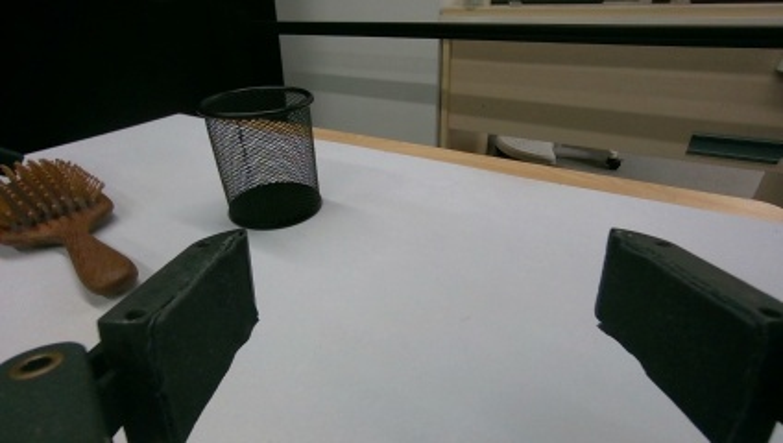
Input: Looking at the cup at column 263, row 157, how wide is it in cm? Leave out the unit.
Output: 7.6
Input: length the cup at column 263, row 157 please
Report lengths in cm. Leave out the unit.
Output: 12.7
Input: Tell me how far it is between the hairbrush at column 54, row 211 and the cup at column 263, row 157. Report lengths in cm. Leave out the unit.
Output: 18.3
